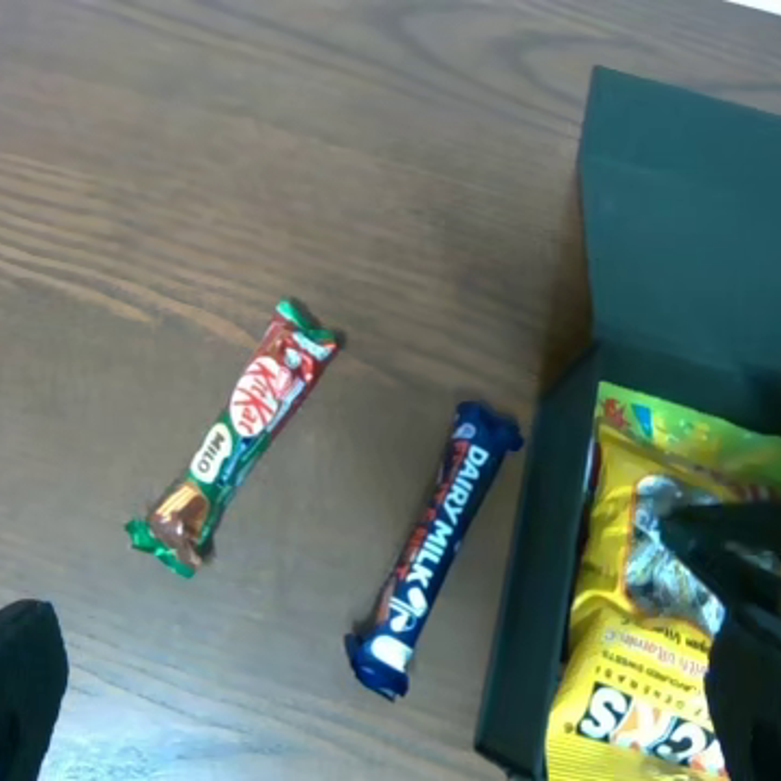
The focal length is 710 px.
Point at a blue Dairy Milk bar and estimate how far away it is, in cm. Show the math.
Position in the image: (428, 552)
Opposite edges: (366, 686), (494, 411)
Apparent size = √((494 - 366)² + (686 - 411)²) = 303 px
Actual size ≈ 14.3 cm
Distance from the camera = focal length × actual size / apparent size = 710 × 14.3 / 303 = 33.5 cm
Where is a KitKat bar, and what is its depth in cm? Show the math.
Position in the image: (233, 434)
Opposite edges: (156, 556), (313, 316)
Apparent size = √((313 - 156)² + (556 - 316)²) = 287 px
Actual size ≈ 14.0 cm
Distance from the camera = focal length × actual size / apparent size = 710 × 14.0 / 287 = 34.6 cm
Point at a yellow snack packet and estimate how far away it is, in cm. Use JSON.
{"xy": [634, 717], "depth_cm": 25.4}
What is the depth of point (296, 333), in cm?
35.7
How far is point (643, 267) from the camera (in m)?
0.411
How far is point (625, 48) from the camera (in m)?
0.474
